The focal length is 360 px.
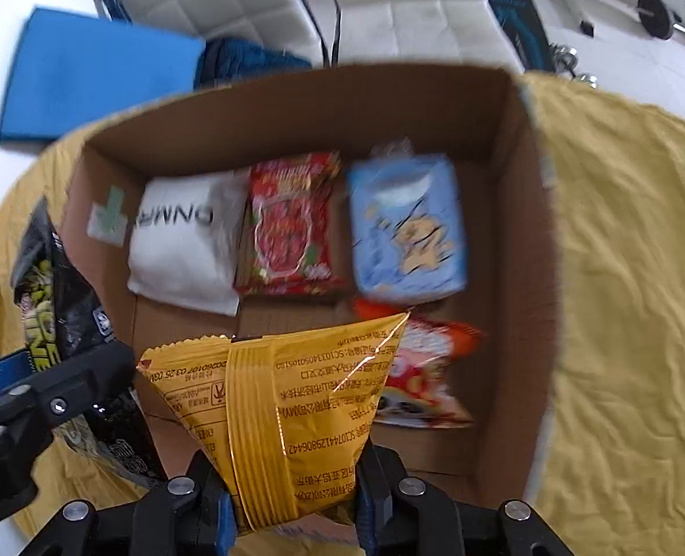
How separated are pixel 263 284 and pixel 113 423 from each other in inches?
5.91

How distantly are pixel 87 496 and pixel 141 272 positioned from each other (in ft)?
0.888

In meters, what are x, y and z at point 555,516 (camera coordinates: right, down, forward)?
(0.175, 0.172, 0.192)

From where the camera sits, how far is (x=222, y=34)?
2.178 feet

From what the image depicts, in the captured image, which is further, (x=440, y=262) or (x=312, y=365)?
(x=440, y=262)

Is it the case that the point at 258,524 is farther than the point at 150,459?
No

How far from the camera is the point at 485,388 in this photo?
0.218m

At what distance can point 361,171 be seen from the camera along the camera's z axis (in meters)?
0.234

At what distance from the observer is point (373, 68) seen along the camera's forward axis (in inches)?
6.88

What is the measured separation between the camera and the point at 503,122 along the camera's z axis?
18.7 cm

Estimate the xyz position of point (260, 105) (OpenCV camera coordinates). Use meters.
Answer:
(-0.049, -0.115, 0.209)

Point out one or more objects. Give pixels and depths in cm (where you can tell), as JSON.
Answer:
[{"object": "blue mat", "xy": [96, 75], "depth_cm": 45.9}, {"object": "wrinkled yellow cloth", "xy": [644, 294]}, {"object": "orange-and-white packet", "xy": [425, 380], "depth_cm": 19.1}, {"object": "white pouch", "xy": [183, 242], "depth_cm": 23.5}, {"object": "red snack packet", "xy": [289, 227], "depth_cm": 24.6}, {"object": "light blue packet", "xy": [407, 230], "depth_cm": 22.1}]

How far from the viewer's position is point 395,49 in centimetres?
66.1

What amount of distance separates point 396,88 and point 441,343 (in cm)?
15.0

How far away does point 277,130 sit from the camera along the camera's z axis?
23.5 centimetres

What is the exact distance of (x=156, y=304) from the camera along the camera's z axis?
0.290 meters

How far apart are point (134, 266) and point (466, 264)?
0.251m

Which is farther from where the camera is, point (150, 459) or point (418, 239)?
point (418, 239)
